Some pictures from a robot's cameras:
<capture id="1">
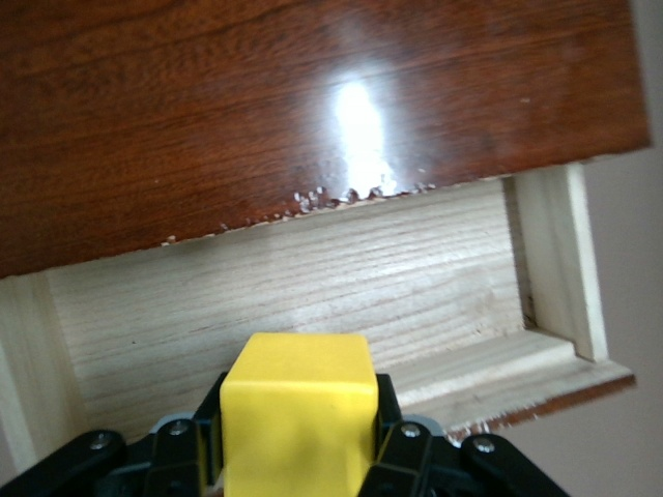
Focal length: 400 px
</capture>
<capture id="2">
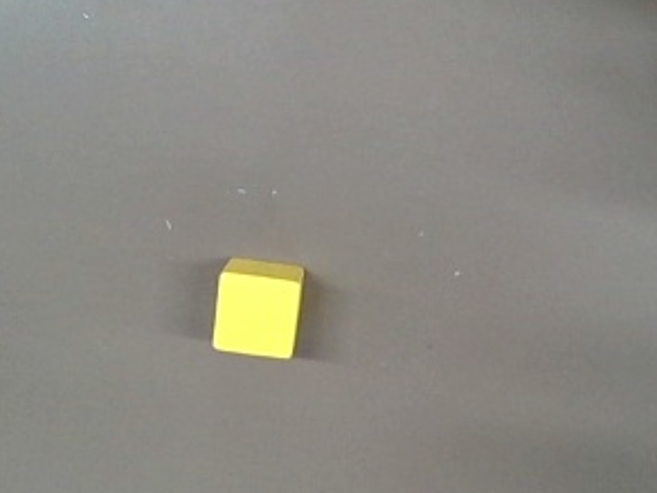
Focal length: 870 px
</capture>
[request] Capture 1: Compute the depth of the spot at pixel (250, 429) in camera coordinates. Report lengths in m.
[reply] About 0.134 m
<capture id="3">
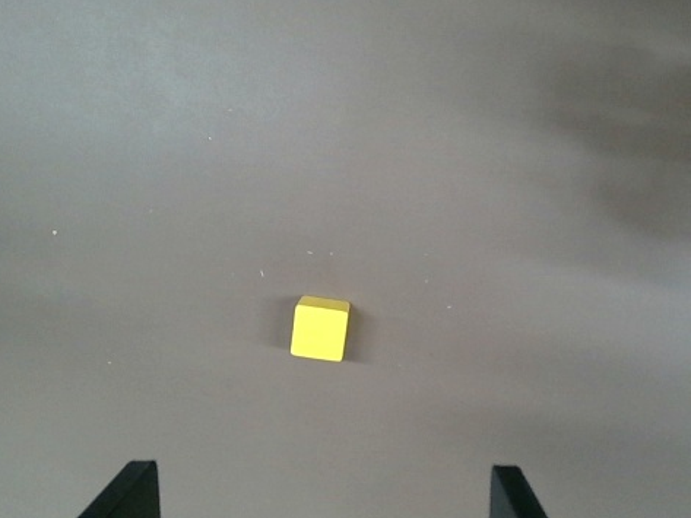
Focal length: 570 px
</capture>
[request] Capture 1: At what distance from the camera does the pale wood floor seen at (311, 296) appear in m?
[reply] About 0.265 m
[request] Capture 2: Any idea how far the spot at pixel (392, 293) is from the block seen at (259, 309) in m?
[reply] About 0.092 m
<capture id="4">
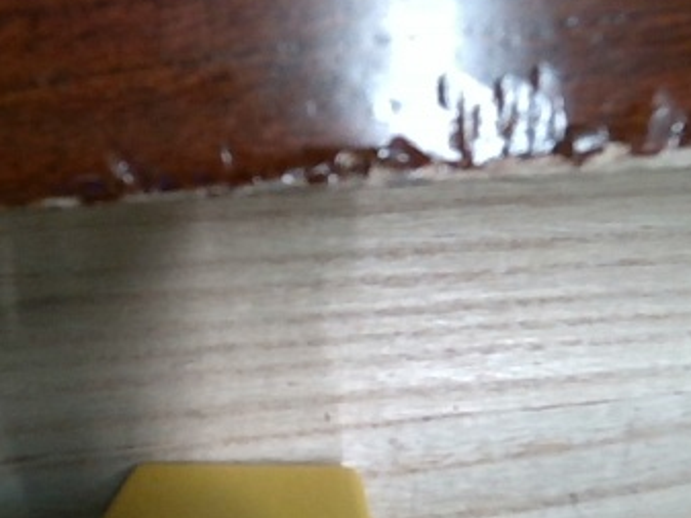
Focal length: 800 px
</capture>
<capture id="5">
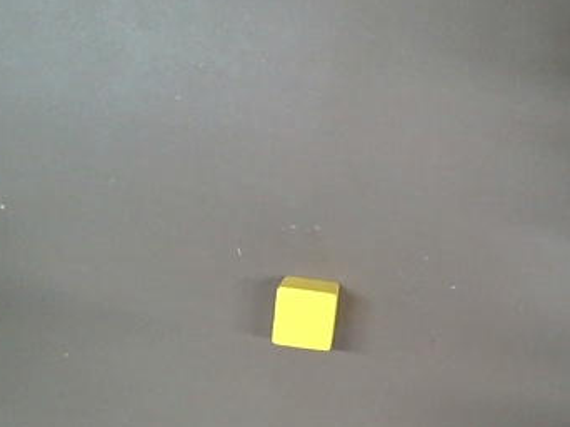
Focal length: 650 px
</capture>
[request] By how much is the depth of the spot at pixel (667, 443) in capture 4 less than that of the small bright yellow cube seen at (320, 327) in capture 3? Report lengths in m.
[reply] 0.343 m
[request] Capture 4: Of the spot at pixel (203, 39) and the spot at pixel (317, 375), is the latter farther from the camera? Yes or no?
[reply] Yes
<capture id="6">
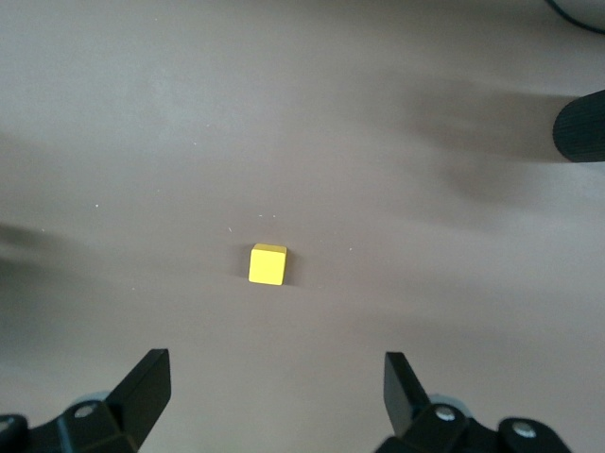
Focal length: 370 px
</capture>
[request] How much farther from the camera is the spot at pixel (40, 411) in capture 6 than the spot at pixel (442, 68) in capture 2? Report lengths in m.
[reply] 0.101 m
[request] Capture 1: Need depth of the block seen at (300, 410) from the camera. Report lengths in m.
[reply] About 0.135 m
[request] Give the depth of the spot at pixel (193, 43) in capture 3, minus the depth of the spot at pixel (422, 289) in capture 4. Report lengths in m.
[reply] 0.374 m
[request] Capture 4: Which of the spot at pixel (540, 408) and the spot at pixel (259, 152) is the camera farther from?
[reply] The spot at pixel (540, 408)
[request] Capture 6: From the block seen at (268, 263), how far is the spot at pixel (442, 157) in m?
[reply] About 0.305 m
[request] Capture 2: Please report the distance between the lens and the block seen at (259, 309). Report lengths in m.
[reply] About 0.538 m
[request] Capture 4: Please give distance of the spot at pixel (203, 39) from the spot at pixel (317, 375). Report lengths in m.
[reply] About 0.108 m
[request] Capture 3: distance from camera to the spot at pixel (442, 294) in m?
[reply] About 0.564 m
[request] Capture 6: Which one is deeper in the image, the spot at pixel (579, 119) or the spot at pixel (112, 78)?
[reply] The spot at pixel (112, 78)
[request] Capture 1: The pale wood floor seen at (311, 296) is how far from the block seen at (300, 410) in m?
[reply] About 0.132 m
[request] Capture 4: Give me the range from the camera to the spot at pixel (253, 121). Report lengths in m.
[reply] About 0.080 m
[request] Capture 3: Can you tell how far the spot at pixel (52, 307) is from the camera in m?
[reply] About 0.602 m
